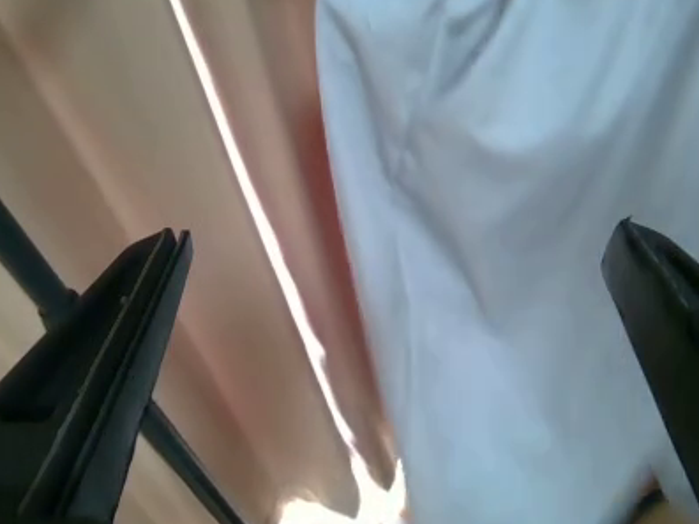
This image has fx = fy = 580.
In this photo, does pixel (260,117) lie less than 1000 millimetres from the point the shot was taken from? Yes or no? yes
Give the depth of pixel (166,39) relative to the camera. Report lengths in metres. 0.419 metres
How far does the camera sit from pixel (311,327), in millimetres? 703 millimetres
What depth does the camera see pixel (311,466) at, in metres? 0.925 metres
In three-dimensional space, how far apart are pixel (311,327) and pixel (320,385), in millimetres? 119 millimetres
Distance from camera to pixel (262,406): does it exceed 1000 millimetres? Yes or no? no
